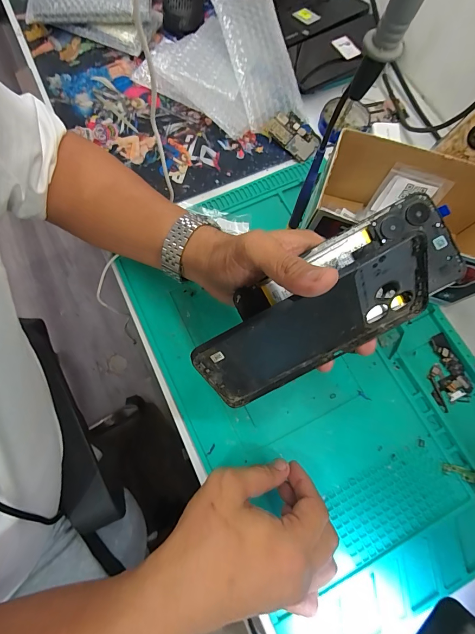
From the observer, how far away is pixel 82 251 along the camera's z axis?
1213 millimetres

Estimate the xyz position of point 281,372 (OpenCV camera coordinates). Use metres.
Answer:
(0.033, 0.043, 0.262)

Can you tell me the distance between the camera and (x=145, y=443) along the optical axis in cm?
103.4

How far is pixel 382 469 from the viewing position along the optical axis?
1.101 ft

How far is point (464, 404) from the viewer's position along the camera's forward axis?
36.2 centimetres

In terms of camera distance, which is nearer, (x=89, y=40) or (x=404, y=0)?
(x=404, y=0)

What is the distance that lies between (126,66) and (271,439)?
52.6 centimetres

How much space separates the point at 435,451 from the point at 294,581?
0.675 ft

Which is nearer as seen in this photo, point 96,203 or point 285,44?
point 96,203

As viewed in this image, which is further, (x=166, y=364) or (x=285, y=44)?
(x=285, y=44)

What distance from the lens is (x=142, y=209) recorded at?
0.977 ft

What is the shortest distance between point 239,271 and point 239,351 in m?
0.06

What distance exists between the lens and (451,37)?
1.435 ft

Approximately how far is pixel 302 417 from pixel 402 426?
101 mm

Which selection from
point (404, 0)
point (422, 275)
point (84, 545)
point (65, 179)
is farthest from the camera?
point (84, 545)

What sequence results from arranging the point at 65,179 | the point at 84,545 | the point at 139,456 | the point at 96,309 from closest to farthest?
the point at 65,179 → the point at 84,545 → the point at 139,456 → the point at 96,309

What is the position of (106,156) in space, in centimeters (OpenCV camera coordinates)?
(-13.5, -16.3, 31.9)

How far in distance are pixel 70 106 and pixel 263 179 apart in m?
0.28

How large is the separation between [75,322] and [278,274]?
3.589 ft

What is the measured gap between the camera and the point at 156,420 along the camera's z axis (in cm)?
105.6

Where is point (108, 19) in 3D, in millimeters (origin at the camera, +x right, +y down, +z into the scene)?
(-182, -417, 436)

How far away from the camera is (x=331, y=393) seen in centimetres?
35.1

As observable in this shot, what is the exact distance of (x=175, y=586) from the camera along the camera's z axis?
0.21m
